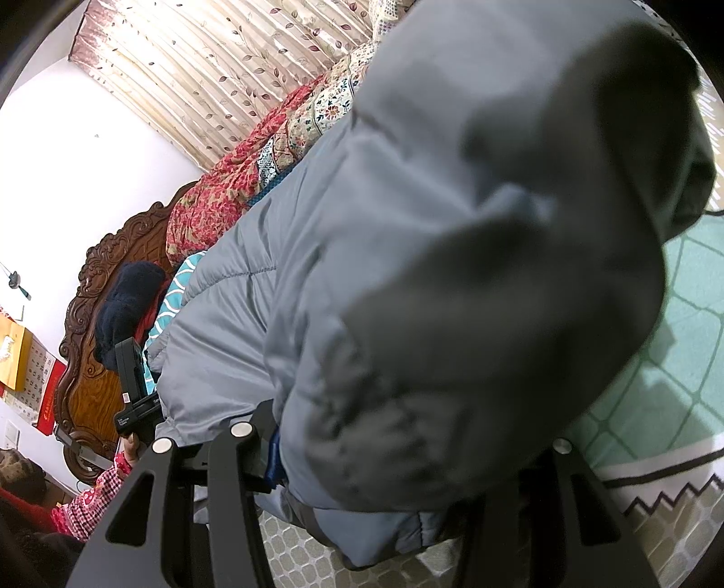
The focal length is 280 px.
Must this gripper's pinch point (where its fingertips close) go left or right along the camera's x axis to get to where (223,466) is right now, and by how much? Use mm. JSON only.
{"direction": "left", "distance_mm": 38}

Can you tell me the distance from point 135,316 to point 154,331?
0.093m

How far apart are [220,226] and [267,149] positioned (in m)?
0.361

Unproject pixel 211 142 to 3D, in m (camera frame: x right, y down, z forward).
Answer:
(-0.907, -0.986, 1.257)

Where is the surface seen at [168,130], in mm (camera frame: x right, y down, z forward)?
(-1200, -1092, 1124)

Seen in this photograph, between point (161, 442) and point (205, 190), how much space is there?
132.8 cm

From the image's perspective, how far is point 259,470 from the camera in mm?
65

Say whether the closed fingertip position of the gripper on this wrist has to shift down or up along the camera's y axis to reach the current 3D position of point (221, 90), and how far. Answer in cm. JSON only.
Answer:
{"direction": "up", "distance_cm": 120.0}

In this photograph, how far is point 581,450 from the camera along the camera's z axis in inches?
2.30

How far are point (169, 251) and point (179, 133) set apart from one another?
2.713 feet

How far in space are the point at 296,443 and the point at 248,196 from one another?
37.07 inches

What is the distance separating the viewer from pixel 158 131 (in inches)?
44.21

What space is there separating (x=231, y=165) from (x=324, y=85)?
1.835 feet

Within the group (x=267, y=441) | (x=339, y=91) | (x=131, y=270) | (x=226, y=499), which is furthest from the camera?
(x=131, y=270)

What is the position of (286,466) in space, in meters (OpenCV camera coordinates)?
(-0.022, 0.045, 0.068)

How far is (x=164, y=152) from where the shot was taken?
1189 millimetres

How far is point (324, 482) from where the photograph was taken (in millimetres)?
60

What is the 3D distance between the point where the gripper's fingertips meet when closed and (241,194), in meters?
0.915

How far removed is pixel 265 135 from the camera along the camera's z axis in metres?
0.972

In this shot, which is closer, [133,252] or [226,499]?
[226,499]

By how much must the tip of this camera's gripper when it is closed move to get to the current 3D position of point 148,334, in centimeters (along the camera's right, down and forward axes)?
(-77.7, 6.0, 65.1)

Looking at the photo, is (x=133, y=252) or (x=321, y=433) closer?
(x=321, y=433)

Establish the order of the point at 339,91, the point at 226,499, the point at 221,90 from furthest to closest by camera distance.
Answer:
the point at 221,90
the point at 339,91
the point at 226,499

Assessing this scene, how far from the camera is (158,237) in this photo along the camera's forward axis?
1.114m

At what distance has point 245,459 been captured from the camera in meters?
0.068

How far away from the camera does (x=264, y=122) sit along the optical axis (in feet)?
3.466

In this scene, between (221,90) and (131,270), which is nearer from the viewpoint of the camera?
(131,270)
